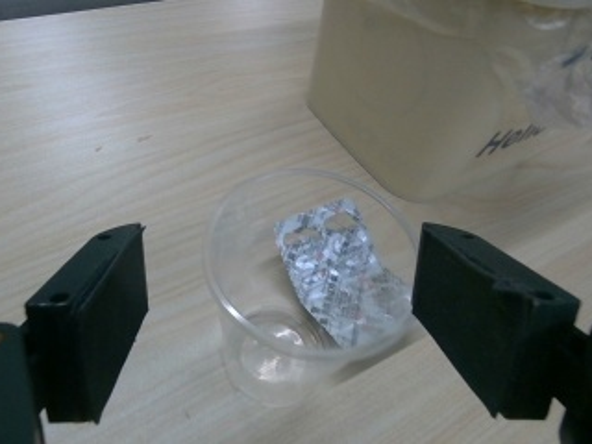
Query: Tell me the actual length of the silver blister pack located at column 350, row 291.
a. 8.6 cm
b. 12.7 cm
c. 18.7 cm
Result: a
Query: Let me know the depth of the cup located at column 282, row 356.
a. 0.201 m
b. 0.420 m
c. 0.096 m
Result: a
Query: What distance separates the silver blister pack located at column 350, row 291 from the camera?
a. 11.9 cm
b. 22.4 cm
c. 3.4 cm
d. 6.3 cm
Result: b
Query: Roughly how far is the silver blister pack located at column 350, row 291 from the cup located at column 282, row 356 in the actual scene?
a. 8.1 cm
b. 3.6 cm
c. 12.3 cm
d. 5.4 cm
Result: d
